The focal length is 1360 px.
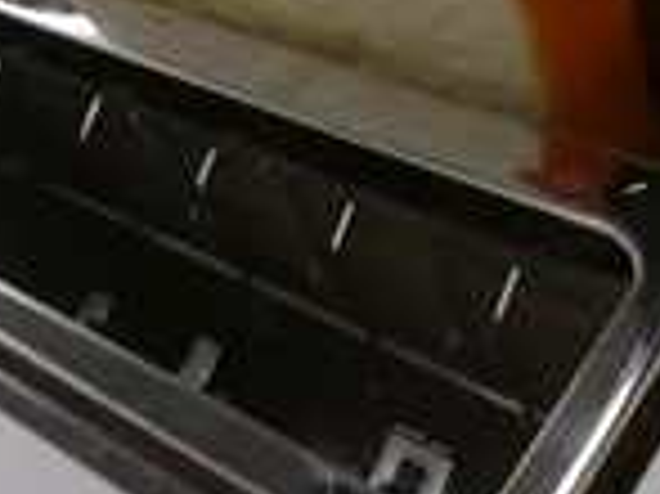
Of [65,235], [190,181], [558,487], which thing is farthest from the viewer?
[65,235]

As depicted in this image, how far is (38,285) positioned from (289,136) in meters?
0.092

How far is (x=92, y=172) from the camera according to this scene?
0.224m

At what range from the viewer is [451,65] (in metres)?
0.174

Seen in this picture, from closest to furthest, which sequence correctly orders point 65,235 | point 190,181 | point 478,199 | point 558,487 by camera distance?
point 558,487
point 478,199
point 190,181
point 65,235

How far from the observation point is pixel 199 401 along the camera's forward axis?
15.4cm

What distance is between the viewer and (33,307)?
171 millimetres

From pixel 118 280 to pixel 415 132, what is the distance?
0.324ft

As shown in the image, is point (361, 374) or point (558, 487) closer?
point (558, 487)

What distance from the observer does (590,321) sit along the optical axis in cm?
16.3

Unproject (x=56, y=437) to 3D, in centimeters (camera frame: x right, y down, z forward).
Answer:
(-3.1, 2.2, 15.7)

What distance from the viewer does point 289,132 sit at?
18.1 centimetres

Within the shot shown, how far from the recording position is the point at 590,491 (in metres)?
0.134

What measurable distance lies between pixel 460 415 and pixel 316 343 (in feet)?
0.089

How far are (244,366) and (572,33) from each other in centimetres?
9.5

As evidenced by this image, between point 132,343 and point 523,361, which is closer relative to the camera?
point 523,361

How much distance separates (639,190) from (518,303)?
0.079 feet

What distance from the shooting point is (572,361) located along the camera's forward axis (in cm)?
17.1

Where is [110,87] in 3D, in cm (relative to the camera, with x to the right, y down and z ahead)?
(-3.3, -2.4, 20.4)

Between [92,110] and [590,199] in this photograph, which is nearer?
[590,199]

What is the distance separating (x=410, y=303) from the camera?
0.188m

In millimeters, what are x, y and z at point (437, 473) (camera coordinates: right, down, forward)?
(16, 35, 214)
